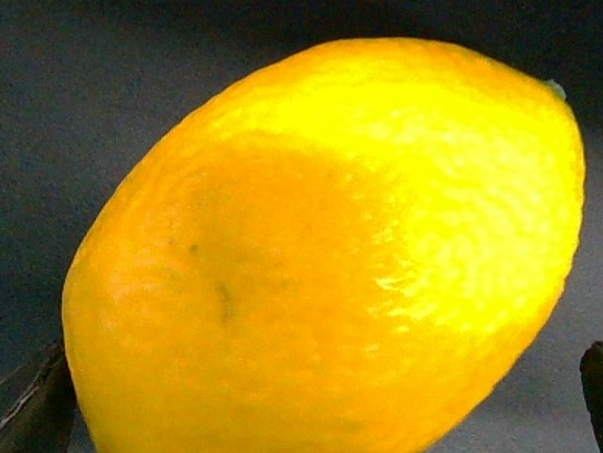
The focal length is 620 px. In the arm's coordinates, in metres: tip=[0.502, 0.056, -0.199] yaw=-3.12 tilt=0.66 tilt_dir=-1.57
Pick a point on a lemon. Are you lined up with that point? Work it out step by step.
Lemon: at (321, 281)
Spot straight below the gripper: (322, 363)
Error right in the picture ~ -0.003 m
Error up in the picture ~ 0.012 m
Picture right, in the arm's axes = (cos(yaw), sin(yaw)) = (cos(-3.12), sin(-3.12)) = (-1.000, -0.022)
Picture up, in the arm's axes = (-sin(yaw), cos(yaw)) = (0.022, -1.000)
Move = error right * picture right + error up * picture up = -0.003 * (-1.000, -0.022) + 0.012 * (0.022, -1.000) = (0.003, -0.012) m
Goal = tip + move = (0.502, 0.056) + (0.003, -0.012) = (0.505, 0.044) m
Length of the move = sqrt(0.003**2 + (-0.012)**2) = 0.012 m
Lined up (within 0.02 m)? 0.012 < 0.02, so yes
